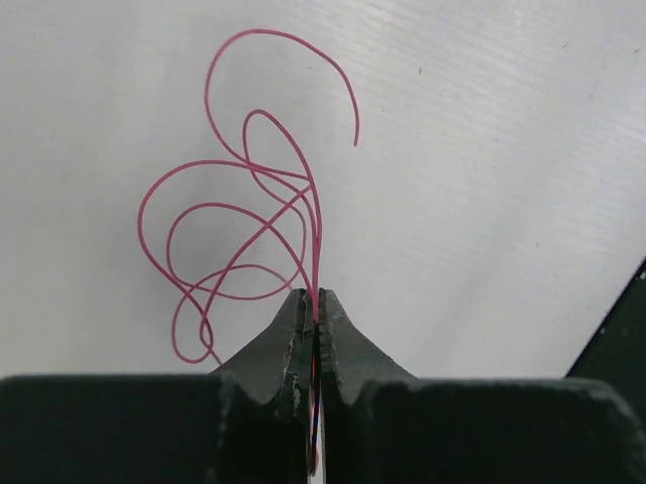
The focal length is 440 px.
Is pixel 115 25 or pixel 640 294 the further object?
pixel 640 294

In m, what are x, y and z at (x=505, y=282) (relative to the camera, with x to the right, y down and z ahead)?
(0.104, 0.024, 0.247)

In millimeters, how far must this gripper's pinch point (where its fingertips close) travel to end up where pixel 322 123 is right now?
102

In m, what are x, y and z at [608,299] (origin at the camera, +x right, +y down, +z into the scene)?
(0.169, 0.035, 0.254)

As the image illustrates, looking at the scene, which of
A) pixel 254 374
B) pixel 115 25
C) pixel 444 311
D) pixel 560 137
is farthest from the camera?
pixel 444 311

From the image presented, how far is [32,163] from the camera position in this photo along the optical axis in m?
0.21

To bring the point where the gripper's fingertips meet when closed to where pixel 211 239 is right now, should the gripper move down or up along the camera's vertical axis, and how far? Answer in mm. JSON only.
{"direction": "up", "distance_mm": 22}

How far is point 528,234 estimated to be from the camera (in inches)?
9.38

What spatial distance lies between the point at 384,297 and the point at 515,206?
8.7 cm

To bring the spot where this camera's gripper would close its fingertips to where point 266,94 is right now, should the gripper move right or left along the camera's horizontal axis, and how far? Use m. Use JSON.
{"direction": "left", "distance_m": 0.024}

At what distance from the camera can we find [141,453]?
0.091 ft

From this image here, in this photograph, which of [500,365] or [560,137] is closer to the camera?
[560,137]

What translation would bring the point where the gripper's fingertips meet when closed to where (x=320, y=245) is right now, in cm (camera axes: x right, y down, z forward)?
(0.1, -1.9, 8.5)

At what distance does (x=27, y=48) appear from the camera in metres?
0.19

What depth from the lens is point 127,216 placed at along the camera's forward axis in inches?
8.76

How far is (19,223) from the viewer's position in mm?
219

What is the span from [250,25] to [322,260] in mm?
121

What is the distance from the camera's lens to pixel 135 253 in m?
0.23

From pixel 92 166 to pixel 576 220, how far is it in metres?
0.26

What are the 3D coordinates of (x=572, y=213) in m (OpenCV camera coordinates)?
(0.136, -0.016, 0.235)

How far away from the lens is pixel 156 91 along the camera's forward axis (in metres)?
0.20

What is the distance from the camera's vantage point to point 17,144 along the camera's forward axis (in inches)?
8.14

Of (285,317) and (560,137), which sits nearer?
(285,317)

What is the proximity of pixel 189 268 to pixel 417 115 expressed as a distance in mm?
144

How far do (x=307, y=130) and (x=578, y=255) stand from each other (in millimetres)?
168

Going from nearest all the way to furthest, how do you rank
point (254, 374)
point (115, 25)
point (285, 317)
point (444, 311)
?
point (254, 374) < point (285, 317) < point (115, 25) < point (444, 311)

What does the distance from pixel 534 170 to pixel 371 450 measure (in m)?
0.23
